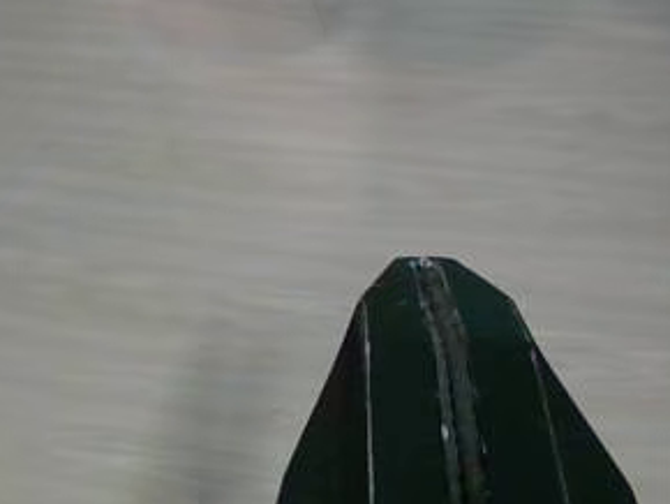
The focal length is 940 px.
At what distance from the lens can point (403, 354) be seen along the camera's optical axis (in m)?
0.084

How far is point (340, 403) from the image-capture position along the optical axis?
3.29 inches

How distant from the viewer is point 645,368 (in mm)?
850

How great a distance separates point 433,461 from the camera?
0.075 m

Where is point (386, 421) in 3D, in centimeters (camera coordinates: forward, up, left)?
(7.8, -1.3, -0.4)

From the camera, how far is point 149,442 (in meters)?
0.858

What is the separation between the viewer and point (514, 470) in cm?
7.5

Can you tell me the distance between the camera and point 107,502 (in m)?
0.836

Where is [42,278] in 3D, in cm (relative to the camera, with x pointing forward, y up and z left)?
(96.5, -2.6, 29.0)

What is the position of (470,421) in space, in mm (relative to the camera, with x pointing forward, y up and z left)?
(78, -13, -11)

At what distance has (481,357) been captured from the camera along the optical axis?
0.084m

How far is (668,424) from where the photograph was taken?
82.2 centimetres
